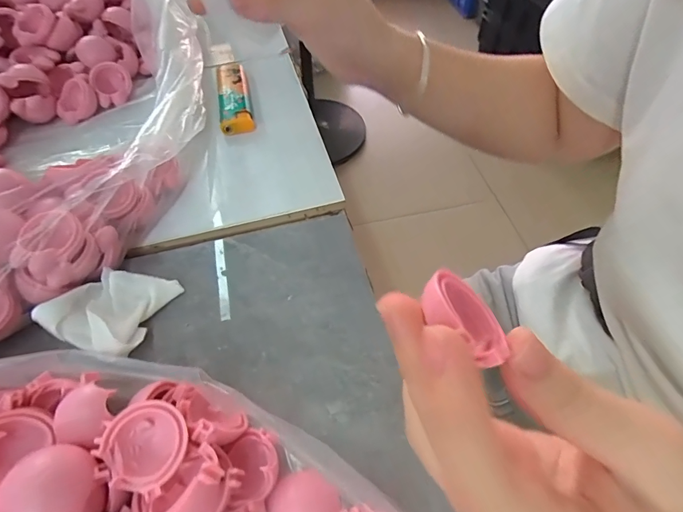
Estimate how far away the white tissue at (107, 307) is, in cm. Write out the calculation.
Endpoints: (31, 316), (183, 288)
Real size ≈ 7.8 cm
Apparent size = sqrt((183 - 31)^2 + (316 - 288)^2) = 155 px
Focal length ≈ 410 px
Distance from the camera = focal length * real size / apparent size = 410 * 7.8 / 155 = 20.6 cm
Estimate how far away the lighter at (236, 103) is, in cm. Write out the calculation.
Endpoints: (226, 63), (239, 134)
Real size ≈ 5.6 cm
Apparent size = sqrt((239 - 226)^2 + (134 - 63)^2) = 72 px
Distance from the camera = focal length * real size / apparent size = 410 * 5.6 / 72 = 31.9 cm
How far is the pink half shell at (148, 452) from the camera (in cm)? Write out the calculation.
Endpoints: (144, 401), (144, 495)
Real size ≈ 3.4 cm
Apparent size = 495 - 401 = 94 px
Distance from the camera = focal length * real size / apparent size = 410 * 3.4 / 94 = 14.8 cm
